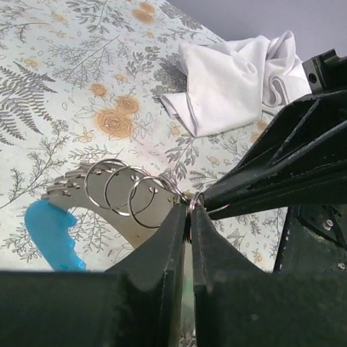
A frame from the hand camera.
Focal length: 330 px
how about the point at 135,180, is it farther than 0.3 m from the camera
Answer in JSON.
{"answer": false}
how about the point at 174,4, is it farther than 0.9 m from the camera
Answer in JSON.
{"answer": false}
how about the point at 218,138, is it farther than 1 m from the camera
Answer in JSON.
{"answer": false}
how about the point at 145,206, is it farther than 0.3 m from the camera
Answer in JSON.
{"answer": false}
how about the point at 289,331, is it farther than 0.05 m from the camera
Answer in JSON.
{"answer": false}
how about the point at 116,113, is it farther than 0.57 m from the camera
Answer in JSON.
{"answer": false}
